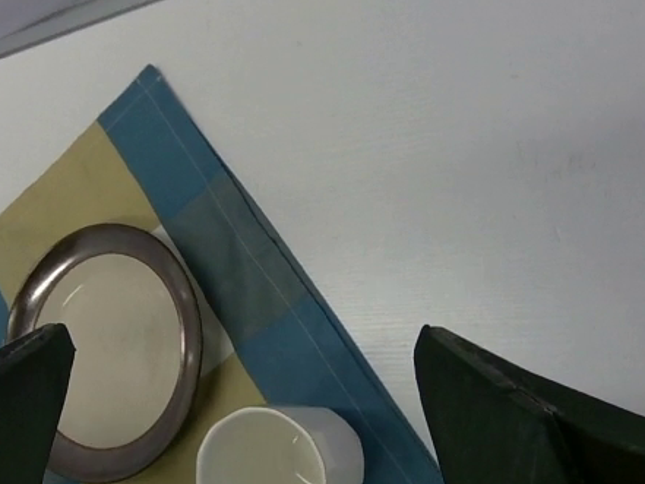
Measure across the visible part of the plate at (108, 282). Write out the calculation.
Real size ≈ 21.8 cm
Opposite edges: (74, 232), (148, 465)
Size in pixels = √((148 - 74)² + (465 - 232)²) = 244 px
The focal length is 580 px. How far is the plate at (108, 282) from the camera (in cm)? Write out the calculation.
Distance from the camera = focal length × real size / size in pixels = 580 × 21.8 / 244 = 51.8 cm
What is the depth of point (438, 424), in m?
0.129
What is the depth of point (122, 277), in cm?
51.9
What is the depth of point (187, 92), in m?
0.541
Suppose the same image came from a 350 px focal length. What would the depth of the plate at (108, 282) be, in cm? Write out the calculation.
Distance from the camera = focal length × real size / size in pixels = 350 × 21.8 / 244 = 31.3 cm
